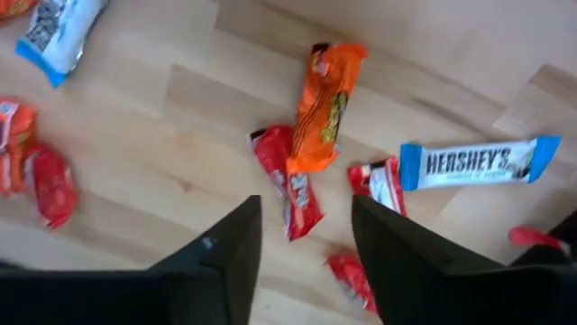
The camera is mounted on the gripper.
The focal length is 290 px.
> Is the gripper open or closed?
The gripper is open.
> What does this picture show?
Several small wrapped candies in red, orange, and blue-and-white wrappers lie scattered on a light wooden surface, with dark gripper fingers at the bottom edge.
> Gripper tips nearest to the blue-and-white wrapper at pixel (478,162) or the orange wrapper at pixel (325,108)?
orange wrapper
